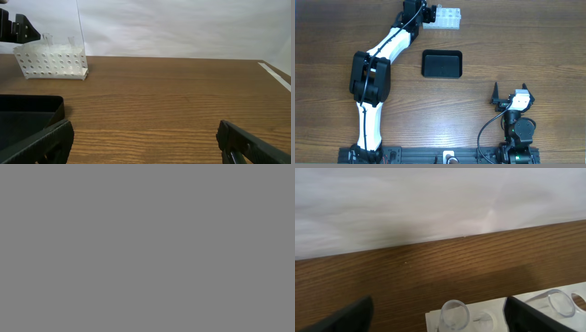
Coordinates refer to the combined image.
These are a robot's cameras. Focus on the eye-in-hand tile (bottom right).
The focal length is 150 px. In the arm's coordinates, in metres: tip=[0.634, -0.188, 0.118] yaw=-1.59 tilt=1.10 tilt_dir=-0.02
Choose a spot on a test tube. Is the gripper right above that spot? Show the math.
Test tube: at (454, 314)
Spot straight below the gripper: (437, 331)
Offset right in the picture ≈ 0.023 m
Offset up in the picture ≈ 0.020 m
Picture right, in the arm's axes = (cos(yaw), sin(yaw)) = (cos(-1.59), sin(-1.59)) = (-0.019, -1.000)
Picture up, in the arm's axes = (-sin(yaw), cos(yaw)) = (1.000, -0.019)
Move = offset right * picture right + offset up * picture up = 0.023 * (-0.019, -1.000) + 0.020 * (1.000, -0.019) = (0.020, -0.023) m
New position = tip + move = (0.634, -0.188) + (0.020, -0.023) = (0.654, -0.211) m
Length of the move = sqrt(0.020^2 + (-0.023)^2) = 0.030 m
Lined up (within 0.02 m)? 0.030 >= 0.02, so no
